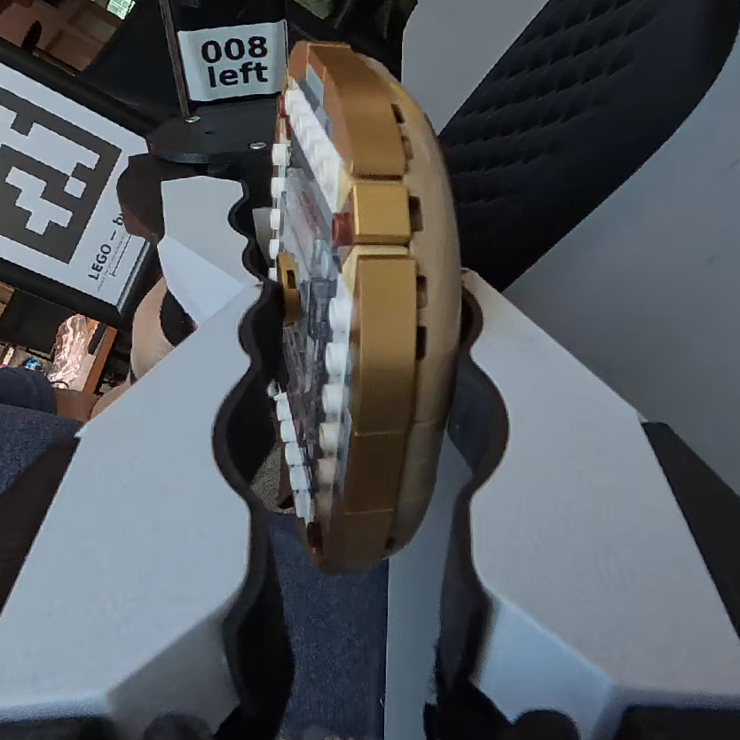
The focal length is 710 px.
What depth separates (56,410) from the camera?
1.372 ft

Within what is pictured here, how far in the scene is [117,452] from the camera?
0.297 ft

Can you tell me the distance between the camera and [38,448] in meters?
0.303

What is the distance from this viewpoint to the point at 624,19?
0.824 feet

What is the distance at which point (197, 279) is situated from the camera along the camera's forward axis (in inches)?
7.23

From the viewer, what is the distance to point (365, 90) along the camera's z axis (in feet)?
0.371

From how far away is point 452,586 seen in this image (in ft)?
0.259

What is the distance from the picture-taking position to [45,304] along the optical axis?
2.987 meters

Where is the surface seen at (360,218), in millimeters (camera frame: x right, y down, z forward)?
(-1, -22, 101)

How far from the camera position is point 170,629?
70 mm

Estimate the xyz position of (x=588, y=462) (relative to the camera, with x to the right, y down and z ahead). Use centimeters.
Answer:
(2.7, 1.1, 8.8)

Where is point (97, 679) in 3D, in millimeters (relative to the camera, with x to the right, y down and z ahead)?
(-25, 28, 66)
